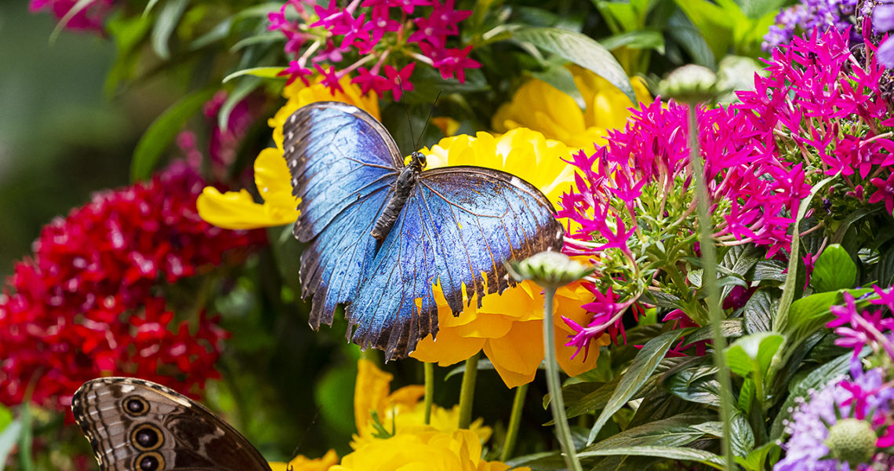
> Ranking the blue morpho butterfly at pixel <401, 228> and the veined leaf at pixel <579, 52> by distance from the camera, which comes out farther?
The veined leaf is farther.
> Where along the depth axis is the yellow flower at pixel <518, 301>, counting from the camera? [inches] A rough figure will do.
Looks like 14 inches.
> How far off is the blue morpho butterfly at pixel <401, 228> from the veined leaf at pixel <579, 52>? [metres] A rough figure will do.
That's roughly 0.14 metres.
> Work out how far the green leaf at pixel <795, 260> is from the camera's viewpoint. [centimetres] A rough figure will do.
Roughly 31 centimetres from the viewpoint.
